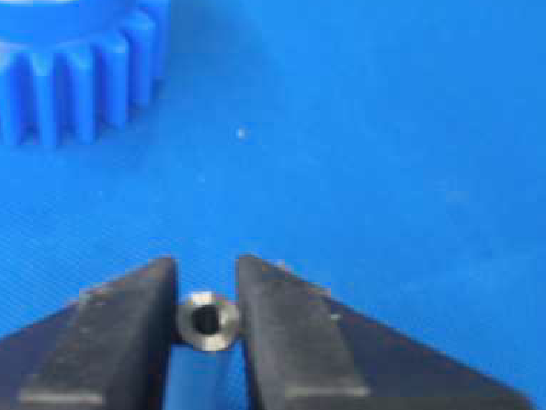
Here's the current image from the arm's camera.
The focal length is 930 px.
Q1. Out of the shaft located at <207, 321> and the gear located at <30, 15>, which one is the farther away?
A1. the gear

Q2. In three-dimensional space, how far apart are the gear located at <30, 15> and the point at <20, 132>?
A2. 36 mm

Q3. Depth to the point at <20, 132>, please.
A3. 228 mm

